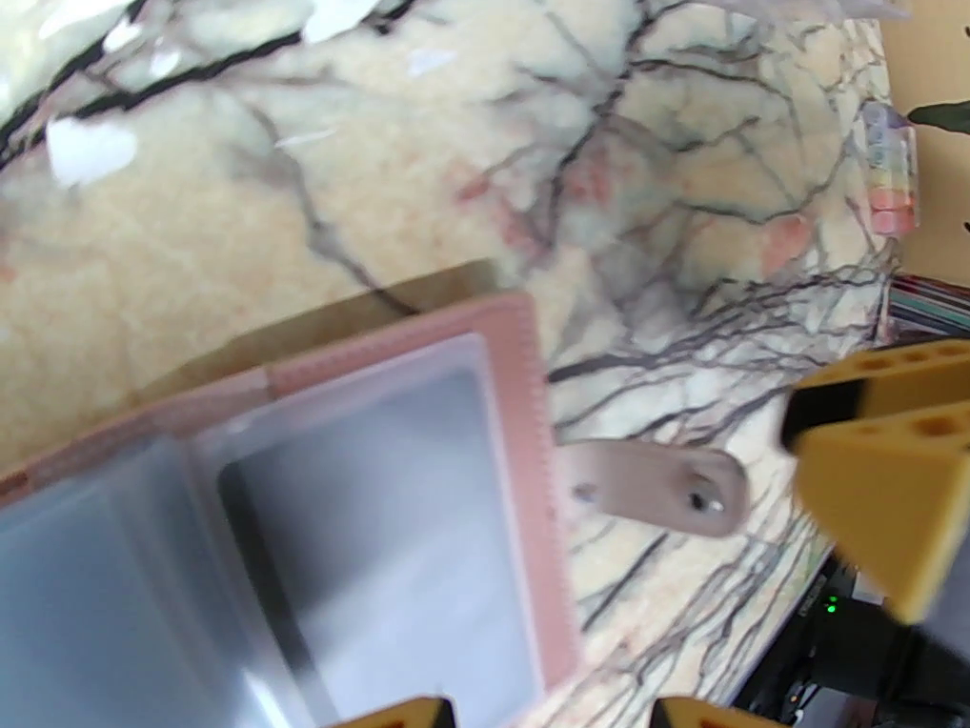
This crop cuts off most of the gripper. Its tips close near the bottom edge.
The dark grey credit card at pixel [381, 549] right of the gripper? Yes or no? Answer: no
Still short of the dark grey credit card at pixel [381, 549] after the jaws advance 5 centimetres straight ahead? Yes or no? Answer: no
